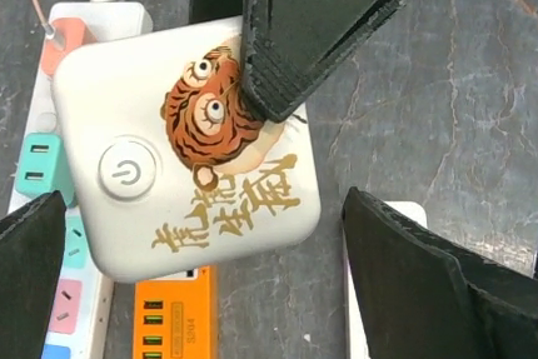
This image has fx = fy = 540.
If the orange socket block near x=175, y=300 were dragged vertically to the bottom of the photo, would the bottom-right quarter contain it?

No.

If a level laser beam moves upward across the image from its bottom, which of the coloured power strip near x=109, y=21 or the orange socket block near x=175, y=300 does it cross first?

The orange socket block.

